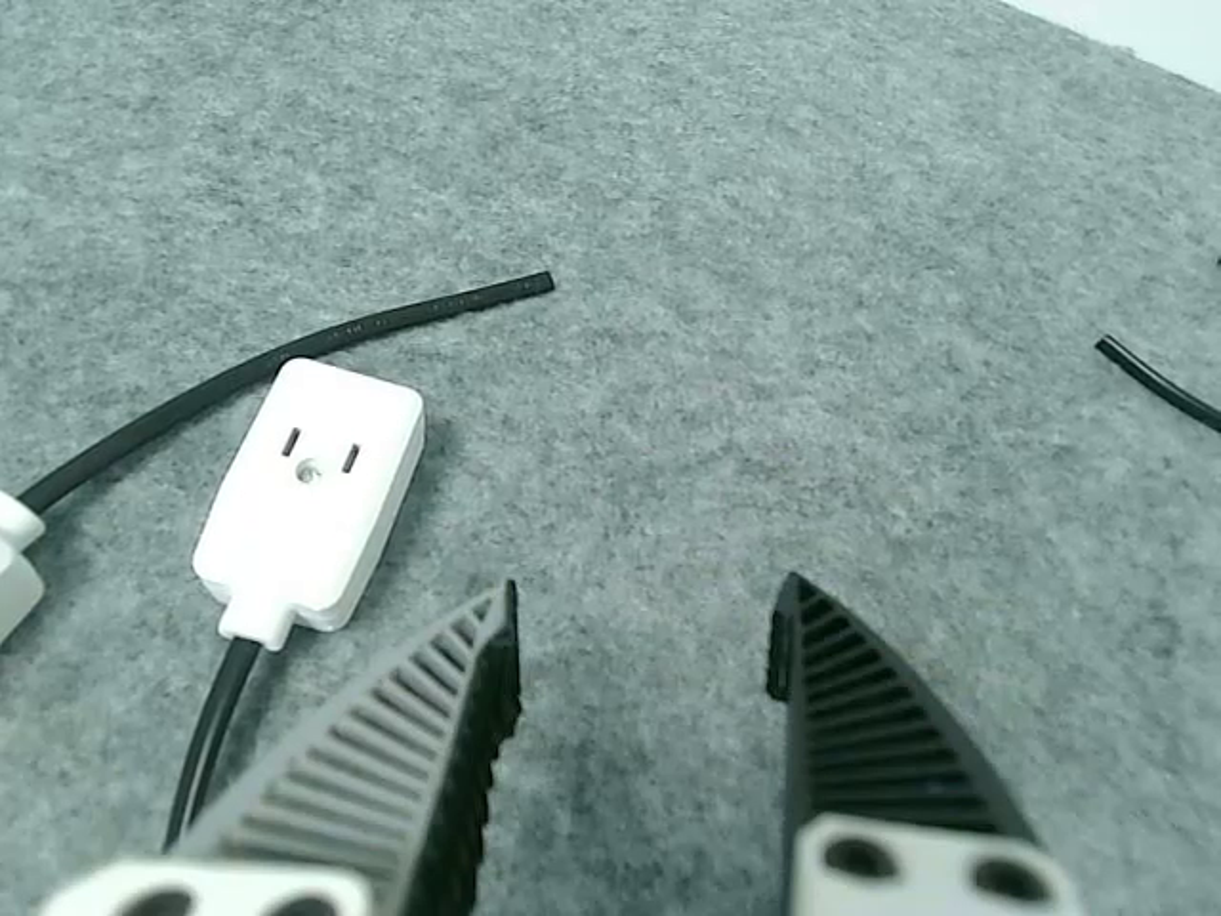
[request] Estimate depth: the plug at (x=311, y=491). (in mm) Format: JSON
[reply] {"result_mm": 160}
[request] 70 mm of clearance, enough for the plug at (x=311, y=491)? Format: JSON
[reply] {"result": true}
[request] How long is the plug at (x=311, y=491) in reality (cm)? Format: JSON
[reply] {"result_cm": 5.4}
